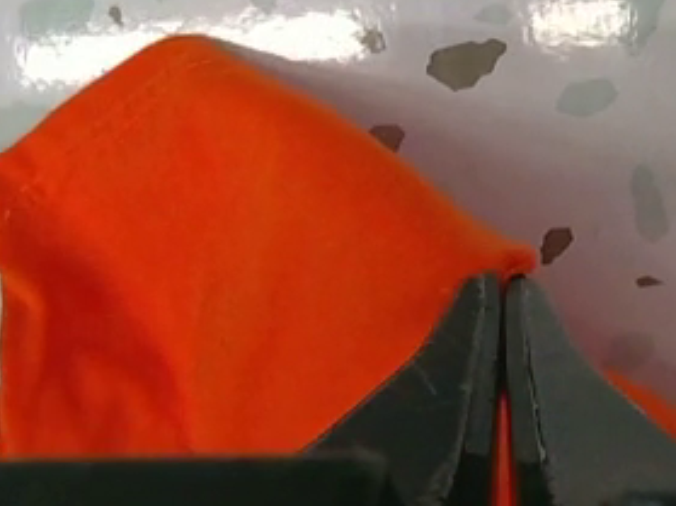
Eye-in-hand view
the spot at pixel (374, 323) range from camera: 20.4 cm
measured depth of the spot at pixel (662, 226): 21.2 cm
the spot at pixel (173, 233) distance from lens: 25.3 cm
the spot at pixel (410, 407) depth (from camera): 9.4 cm
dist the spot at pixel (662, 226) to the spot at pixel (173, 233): 12.2 cm
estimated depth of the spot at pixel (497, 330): 12.1 cm
